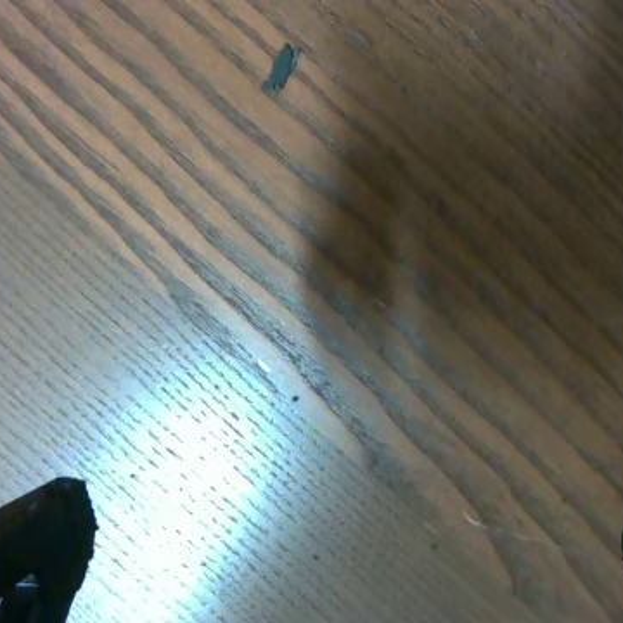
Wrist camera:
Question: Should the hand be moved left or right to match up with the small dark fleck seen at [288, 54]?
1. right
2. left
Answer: 2.

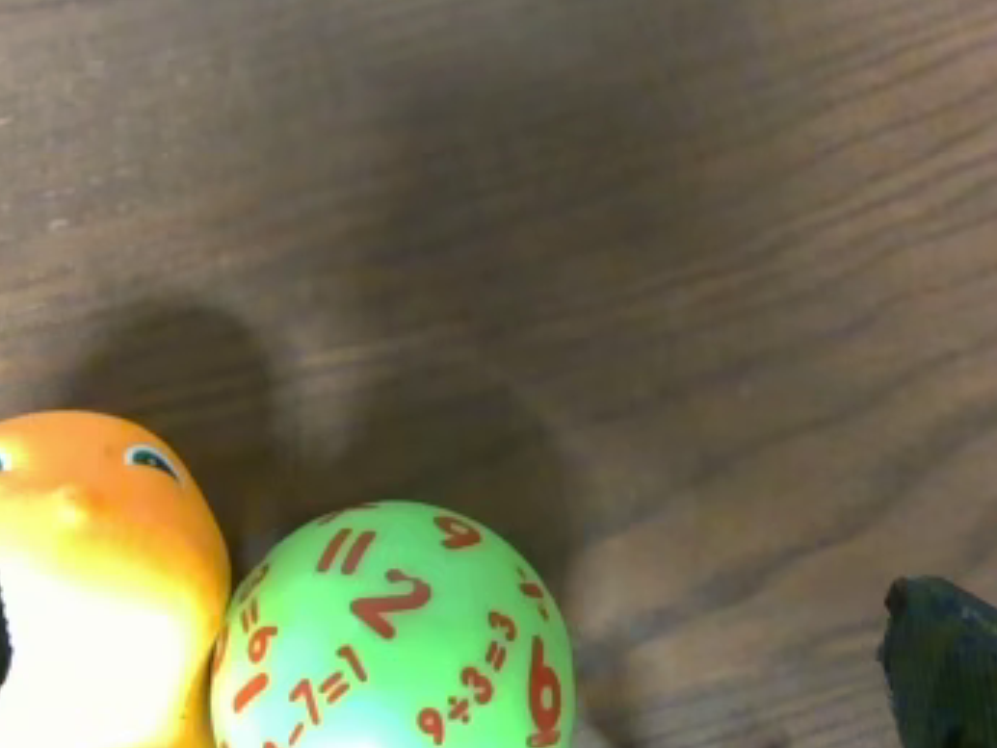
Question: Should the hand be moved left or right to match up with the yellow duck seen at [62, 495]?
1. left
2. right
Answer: 1.

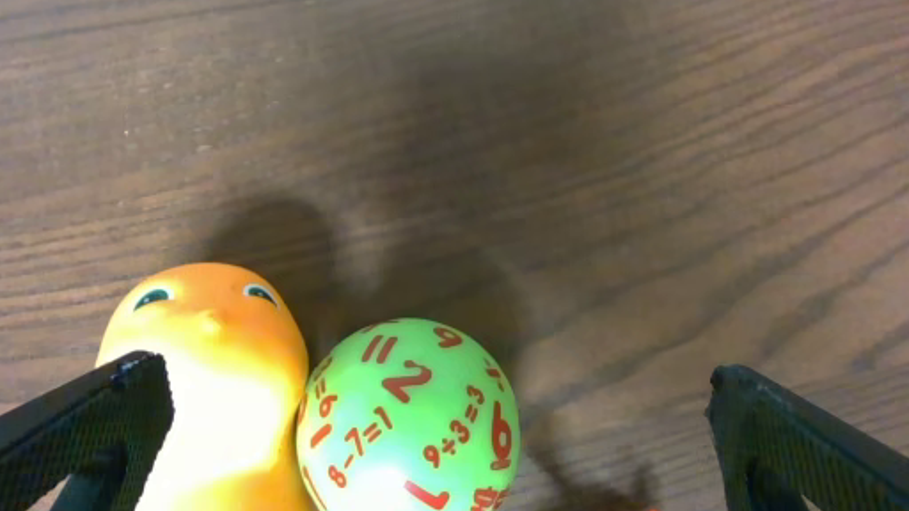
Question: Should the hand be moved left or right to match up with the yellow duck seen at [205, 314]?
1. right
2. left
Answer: 2.

